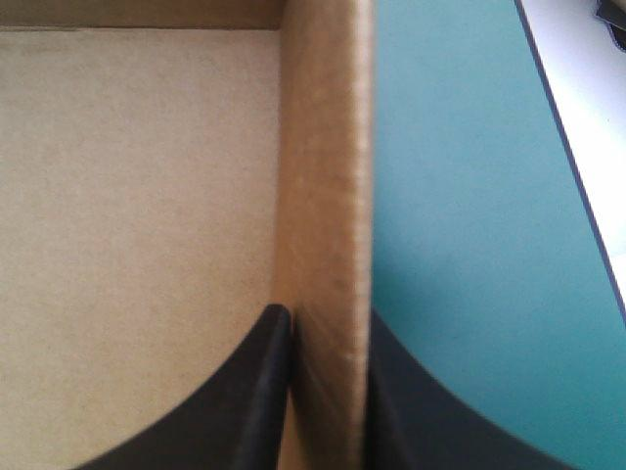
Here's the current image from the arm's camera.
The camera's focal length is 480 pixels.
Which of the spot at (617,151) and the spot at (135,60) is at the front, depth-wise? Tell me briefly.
Closer: the spot at (135,60)
